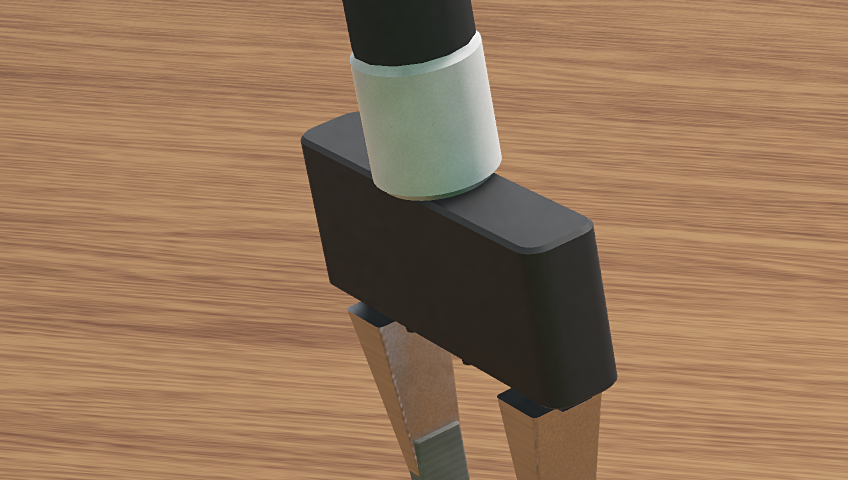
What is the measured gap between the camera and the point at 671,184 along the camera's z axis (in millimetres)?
2138

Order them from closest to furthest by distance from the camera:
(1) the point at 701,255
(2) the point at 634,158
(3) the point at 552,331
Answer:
1. (3) the point at 552,331
2. (1) the point at 701,255
3. (2) the point at 634,158

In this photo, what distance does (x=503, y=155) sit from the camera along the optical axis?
7.176 feet

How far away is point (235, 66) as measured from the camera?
235.3 centimetres

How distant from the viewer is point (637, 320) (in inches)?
76.16

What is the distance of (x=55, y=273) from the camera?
199.9 cm

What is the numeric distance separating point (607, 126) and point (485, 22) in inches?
9.67

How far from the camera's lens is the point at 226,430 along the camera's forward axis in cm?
179.5

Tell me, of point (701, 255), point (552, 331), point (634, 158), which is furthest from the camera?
point (634, 158)

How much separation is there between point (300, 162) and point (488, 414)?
0.421 meters

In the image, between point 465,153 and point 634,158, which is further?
point 634,158

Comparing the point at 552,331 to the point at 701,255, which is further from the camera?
the point at 701,255

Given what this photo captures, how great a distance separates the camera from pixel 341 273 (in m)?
0.984

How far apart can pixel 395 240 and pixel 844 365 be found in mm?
983

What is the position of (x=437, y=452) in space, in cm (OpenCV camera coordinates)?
(0.5, 7.5, 100.3)

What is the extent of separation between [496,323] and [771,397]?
0.960m

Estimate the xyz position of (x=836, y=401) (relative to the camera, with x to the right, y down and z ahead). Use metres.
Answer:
(0.265, 0.104, 1.831)

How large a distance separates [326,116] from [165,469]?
0.565 metres

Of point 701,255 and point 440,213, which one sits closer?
point 440,213

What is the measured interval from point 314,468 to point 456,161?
2.852 feet

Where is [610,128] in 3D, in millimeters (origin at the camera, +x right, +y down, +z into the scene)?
(146, -87, 2235)

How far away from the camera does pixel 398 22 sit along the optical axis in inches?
34.71

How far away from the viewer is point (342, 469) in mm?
1751
